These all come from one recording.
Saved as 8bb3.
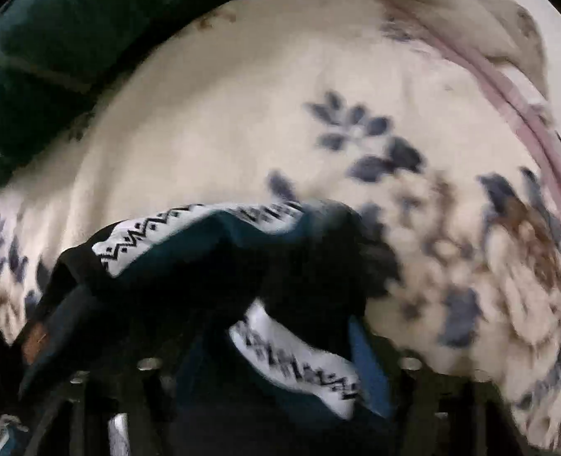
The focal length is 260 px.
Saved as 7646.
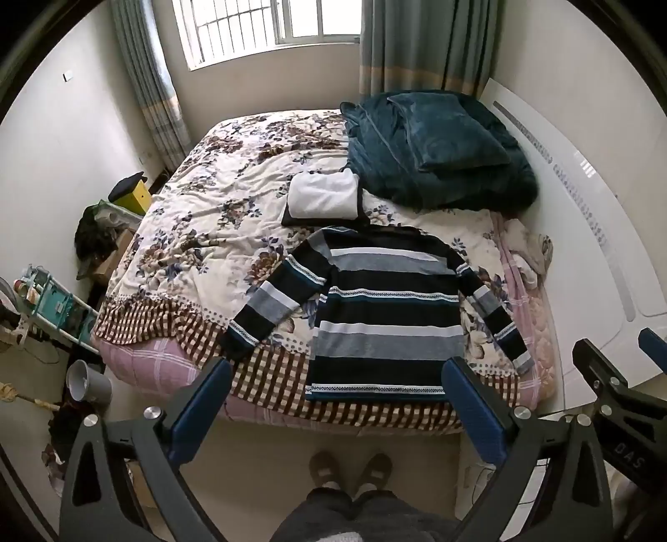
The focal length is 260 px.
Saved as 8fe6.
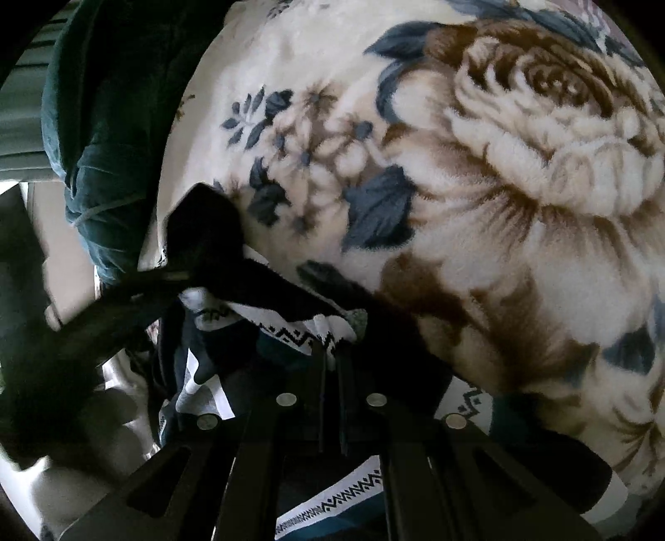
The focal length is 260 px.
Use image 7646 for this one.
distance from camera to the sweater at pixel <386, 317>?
The depth is 70.9 centimetres.
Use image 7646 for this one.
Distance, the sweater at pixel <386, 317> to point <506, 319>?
My estimate is 39.1 centimetres.
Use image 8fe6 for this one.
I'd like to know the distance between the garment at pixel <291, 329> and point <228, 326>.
About 4.8 centimetres.
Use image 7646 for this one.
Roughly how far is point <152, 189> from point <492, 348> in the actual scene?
They're about 257.9 centimetres apart.
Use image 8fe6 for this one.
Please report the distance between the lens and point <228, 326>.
I'd estimate 14.9 centimetres.
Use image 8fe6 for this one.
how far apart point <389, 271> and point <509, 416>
About 10.1 centimetres apart.
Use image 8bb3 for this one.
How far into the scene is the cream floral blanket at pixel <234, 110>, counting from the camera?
About 18.7 centimetres from the camera.
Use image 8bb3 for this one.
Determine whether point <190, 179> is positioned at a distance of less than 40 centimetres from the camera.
Yes
